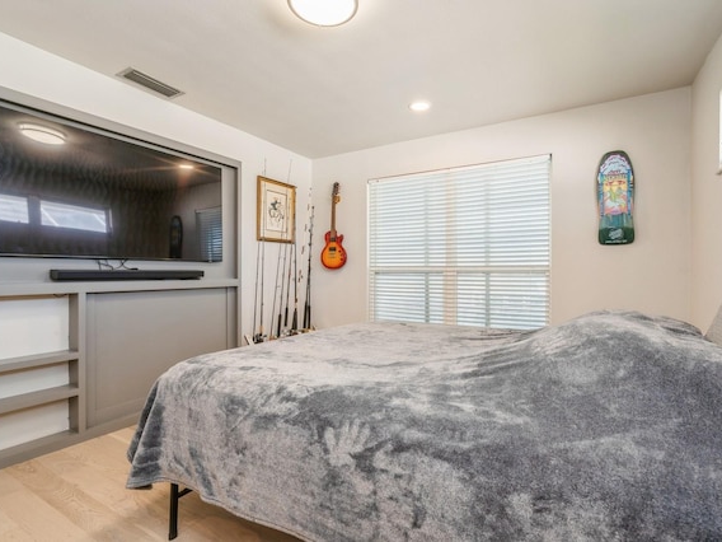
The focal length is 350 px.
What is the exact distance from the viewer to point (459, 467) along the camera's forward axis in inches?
30.8

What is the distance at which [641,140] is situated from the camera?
260cm

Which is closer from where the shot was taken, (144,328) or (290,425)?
(290,425)

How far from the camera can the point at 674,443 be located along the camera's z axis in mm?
662

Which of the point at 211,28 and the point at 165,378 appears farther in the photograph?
the point at 211,28

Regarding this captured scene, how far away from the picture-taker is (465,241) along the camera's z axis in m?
3.35

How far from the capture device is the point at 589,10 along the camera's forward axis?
1745 mm

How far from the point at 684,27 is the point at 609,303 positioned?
1804mm

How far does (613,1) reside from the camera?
1683 mm

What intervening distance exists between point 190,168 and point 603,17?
9.77ft

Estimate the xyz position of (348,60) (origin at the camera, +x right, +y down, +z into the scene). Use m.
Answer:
(-0.07, -1.34, 2.22)

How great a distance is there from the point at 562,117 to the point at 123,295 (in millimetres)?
3704

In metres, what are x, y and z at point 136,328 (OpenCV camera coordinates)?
(-1.65, 0.43, 2.60)

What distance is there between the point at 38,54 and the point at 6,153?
0.67 meters

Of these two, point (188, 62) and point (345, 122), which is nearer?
point (188, 62)

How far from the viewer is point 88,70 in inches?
93.2

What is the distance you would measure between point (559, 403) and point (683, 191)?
8.68 ft

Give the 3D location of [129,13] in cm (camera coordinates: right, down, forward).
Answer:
(-121, -134, 185)

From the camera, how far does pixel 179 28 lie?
1952 millimetres

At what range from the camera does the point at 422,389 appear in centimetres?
106

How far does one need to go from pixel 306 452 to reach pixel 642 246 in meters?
2.88

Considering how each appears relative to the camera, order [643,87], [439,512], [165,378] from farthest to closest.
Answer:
[643,87] → [165,378] → [439,512]

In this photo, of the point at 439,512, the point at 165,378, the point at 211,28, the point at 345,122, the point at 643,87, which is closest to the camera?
the point at 439,512
